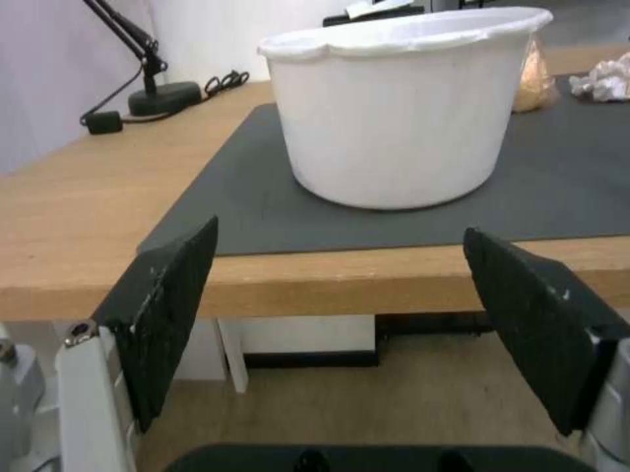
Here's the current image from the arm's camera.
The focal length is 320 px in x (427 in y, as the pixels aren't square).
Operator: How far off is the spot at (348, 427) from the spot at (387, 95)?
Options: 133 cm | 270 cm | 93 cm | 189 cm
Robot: 93 cm
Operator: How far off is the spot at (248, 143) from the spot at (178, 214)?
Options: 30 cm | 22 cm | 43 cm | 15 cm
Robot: 15 cm
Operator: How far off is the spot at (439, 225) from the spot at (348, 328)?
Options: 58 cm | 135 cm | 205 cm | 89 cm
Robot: 89 cm
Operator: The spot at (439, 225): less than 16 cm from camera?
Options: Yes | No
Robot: No
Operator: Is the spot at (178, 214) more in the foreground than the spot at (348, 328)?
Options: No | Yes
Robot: Yes
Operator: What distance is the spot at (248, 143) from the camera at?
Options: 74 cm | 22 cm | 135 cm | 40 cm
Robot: 40 cm
